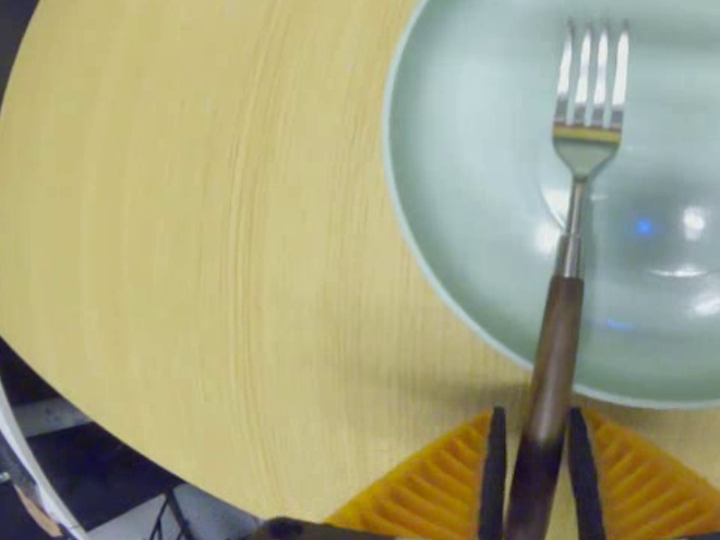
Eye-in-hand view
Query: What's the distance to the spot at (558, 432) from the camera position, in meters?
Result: 0.133
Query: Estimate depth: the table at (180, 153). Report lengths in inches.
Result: 9.6
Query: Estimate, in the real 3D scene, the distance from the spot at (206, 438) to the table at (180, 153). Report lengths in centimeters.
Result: 17.8
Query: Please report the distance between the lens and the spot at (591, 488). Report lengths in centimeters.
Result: 9.7
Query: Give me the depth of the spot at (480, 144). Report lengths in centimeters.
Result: 16.0
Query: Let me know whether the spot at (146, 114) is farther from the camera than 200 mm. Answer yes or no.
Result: Yes.
